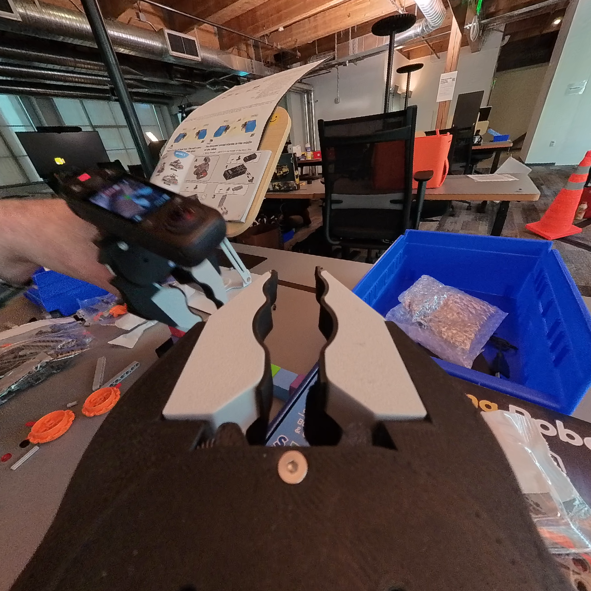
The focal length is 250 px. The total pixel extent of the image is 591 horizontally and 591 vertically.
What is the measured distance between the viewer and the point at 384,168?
1225 millimetres

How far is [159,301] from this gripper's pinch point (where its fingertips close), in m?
0.148

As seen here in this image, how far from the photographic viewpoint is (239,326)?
0.296 feet

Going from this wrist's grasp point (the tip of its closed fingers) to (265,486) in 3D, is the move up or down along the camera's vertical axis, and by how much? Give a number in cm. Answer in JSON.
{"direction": "down", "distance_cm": 5.1}

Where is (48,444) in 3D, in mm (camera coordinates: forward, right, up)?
(279, -278, -168)

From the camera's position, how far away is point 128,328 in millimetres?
419

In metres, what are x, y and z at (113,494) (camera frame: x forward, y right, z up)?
(0.049, -0.036, -0.039)

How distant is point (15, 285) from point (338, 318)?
29.1 cm

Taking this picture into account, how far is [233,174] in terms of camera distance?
41.0 cm

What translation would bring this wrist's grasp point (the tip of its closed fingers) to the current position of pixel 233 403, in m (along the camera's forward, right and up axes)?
(-0.087, -0.017, -0.043)

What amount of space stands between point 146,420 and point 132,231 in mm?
142

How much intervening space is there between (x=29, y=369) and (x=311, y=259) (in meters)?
0.560

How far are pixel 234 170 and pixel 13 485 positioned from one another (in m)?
0.464

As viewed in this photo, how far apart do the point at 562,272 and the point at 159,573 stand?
0.437m

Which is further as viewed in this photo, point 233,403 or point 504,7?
point 504,7

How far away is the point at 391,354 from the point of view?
8.0cm

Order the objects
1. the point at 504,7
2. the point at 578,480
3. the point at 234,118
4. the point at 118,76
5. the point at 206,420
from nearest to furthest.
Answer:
the point at 206,420 → the point at 578,480 → the point at 234,118 → the point at 118,76 → the point at 504,7

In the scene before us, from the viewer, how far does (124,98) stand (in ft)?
3.177

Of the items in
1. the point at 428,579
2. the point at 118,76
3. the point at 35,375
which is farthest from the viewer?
the point at 118,76

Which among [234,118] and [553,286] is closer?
[553,286]

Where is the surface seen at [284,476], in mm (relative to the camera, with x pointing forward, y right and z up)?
(49, -2, -36)

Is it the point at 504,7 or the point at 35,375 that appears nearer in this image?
the point at 35,375

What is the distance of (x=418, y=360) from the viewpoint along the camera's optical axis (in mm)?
78

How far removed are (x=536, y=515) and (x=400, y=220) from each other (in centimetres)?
140.2

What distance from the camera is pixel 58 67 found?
4.415m

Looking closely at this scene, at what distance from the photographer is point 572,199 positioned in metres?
2.161

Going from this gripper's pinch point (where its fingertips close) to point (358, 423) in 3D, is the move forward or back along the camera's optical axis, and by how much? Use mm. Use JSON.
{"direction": "back", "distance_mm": 92}
